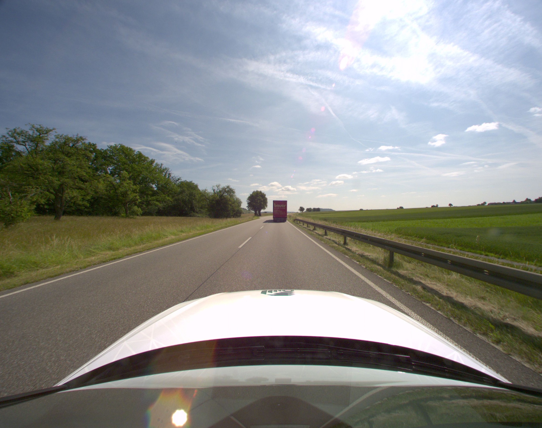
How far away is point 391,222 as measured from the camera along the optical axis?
137ft

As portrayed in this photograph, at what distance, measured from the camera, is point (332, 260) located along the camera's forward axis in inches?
257

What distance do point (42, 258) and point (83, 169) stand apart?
26.9m

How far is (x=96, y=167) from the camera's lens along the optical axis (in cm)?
5367

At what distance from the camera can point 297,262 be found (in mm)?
6266

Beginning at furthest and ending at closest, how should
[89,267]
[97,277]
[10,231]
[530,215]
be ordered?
[530,215] → [10,231] → [89,267] → [97,277]

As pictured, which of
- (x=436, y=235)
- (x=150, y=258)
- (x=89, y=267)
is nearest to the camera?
(x=89, y=267)

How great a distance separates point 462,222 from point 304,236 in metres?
39.8

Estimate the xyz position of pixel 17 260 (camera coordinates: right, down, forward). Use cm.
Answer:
(-818, 149, 644)

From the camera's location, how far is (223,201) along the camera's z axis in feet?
156

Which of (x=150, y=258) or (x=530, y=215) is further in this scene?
(x=530, y=215)

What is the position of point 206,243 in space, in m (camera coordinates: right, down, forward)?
(-3.67, 1.63, 10.91)

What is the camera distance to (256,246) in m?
9.49

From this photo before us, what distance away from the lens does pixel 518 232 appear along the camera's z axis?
19.5 m

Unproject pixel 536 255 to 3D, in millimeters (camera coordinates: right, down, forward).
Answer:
(15290, 2435, 11853)

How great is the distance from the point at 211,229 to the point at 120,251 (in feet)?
37.7

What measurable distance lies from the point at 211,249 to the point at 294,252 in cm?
381

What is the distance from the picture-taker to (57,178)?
22.3 m

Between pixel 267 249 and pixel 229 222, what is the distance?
25908mm

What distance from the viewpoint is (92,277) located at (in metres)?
5.13

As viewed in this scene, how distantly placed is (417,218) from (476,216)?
1283cm

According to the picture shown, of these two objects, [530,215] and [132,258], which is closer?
[132,258]
